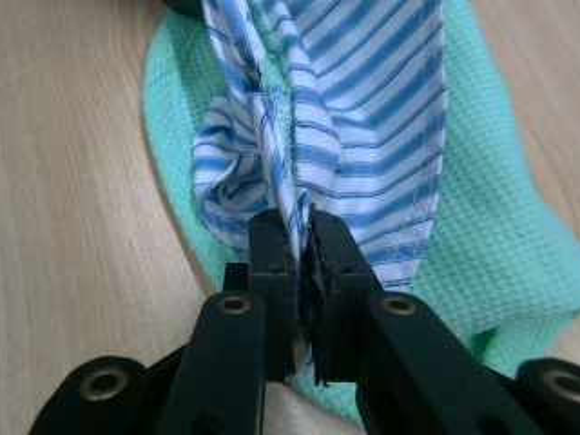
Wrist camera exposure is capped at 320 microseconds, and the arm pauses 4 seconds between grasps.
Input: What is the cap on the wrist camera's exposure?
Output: 320 microseconds
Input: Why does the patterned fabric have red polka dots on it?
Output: It doesn't have red polka dots; it has blue stripes on white.
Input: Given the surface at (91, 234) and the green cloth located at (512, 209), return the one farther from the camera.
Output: That's the green cloth located at (512, 209).
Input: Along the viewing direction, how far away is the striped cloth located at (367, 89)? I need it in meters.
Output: Close to 0.125 m.
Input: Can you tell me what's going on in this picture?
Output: A black gripper is pinching a piece of fabric that lies on a light wood-grain surface.
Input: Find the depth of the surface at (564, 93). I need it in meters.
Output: 0.194 m, roughly.
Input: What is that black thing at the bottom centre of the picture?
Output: It's the robot's gripper, with its two jaws closed around some fabric.
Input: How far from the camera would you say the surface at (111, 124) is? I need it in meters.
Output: 0.120 m, roughly.
